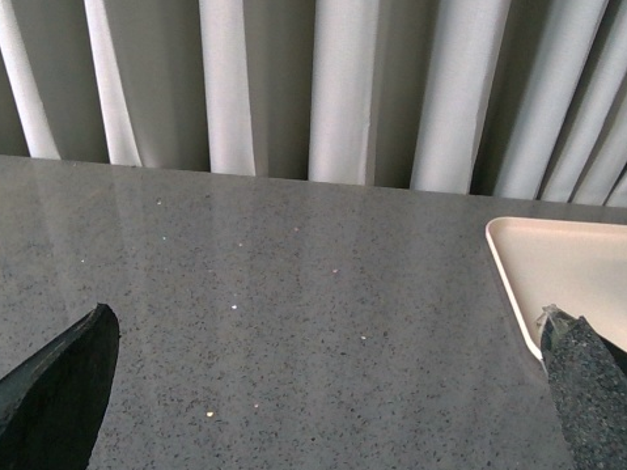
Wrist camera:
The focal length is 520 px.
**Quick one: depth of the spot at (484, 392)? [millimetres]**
It's 405 mm away.

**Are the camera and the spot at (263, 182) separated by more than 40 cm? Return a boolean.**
True

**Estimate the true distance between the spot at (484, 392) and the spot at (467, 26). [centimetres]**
That's roughly 35.4 cm.

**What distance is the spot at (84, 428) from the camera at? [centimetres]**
8.5 cm.

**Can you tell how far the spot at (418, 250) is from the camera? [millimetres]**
Its depth is about 558 mm.

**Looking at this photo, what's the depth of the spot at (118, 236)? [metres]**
Close to 0.544 m.

